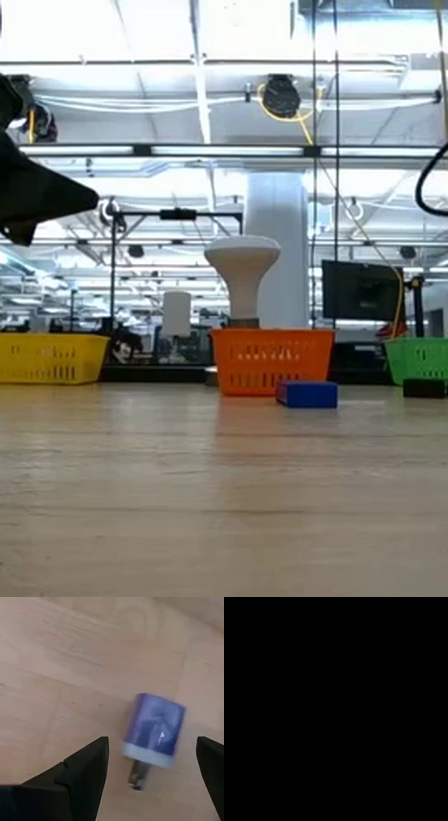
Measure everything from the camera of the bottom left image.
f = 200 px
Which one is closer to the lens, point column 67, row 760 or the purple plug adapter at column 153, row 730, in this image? Point column 67, row 760
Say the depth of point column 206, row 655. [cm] 14.4 cm
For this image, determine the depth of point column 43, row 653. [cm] 13.3 cm
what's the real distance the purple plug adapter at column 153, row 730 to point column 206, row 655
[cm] 7.7 cm
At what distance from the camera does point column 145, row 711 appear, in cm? 11.3 cm
